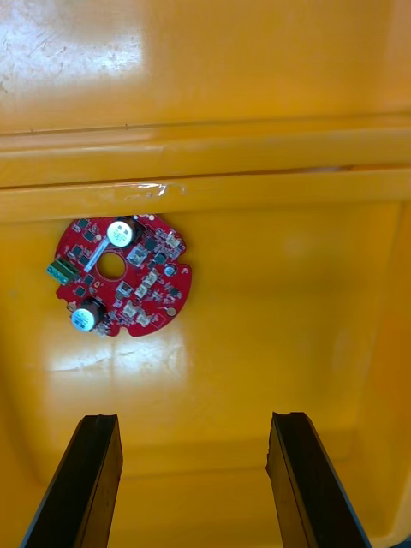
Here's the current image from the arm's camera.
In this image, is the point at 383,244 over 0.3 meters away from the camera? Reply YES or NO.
NO

